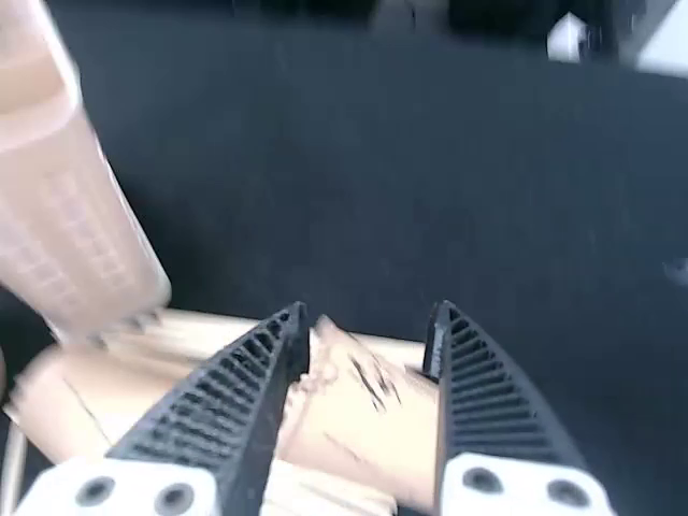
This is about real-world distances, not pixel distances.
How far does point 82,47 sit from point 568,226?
0.397 metres

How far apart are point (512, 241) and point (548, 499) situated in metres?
0.269

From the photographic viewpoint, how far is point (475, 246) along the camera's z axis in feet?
1.057

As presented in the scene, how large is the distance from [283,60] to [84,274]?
241mm

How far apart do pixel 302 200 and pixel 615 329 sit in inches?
8.42

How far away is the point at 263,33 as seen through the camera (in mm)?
402

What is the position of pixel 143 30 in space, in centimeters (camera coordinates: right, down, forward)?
(-16.1, -18.2, 40.5)

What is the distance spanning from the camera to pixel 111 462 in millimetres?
79

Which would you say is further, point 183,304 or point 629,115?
point 629,115

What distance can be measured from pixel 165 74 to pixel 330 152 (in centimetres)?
15.0

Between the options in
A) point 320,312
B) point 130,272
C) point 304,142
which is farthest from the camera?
point 304,142

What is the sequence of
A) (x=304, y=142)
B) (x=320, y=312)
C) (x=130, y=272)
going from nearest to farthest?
(x=130, y=272)
(x=320, y=312)
(x=304, y=142)

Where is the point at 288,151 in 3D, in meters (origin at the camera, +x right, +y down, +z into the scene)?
(-0.036, -0.073, 0.354)

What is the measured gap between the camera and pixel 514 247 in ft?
1.055

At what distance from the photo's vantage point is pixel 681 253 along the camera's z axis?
12.53 inches

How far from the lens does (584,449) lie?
0.271 m

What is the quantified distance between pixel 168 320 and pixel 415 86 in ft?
0.815

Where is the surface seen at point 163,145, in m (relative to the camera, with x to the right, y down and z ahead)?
(-0.127, -0.077, 0.356)

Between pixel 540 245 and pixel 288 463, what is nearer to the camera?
pixel 288 463

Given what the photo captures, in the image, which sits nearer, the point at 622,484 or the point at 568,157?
the point at 622,484

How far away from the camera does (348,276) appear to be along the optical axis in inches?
12.36

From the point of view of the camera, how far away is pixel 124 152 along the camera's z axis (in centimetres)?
35.5

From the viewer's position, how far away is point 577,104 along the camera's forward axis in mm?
368
